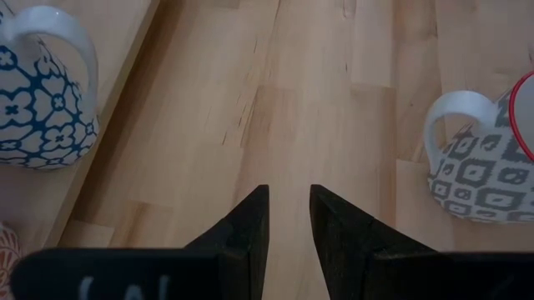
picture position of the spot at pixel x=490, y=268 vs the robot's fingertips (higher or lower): Lower.
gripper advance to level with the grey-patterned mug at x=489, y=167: 5.5 centimetres.
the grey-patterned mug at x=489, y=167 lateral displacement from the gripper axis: Right by 12.5 centimetres.
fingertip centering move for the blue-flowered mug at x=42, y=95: Left by 14.6 centimetres and up by 3.3 centimetres.
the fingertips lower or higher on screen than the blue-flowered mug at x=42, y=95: Lower.
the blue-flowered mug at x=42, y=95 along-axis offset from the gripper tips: 6.4 centimetres.
